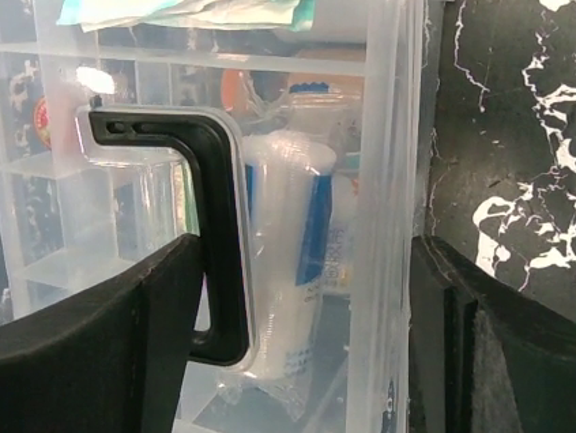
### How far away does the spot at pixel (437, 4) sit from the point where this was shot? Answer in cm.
24.5cm.

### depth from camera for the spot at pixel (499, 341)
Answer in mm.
76mm.

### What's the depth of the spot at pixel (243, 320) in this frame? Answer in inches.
6.2in.

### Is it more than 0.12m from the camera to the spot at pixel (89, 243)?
Yes.

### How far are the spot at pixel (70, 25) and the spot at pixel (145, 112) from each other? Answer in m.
0.066m.

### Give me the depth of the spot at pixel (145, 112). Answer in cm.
14.5cm.

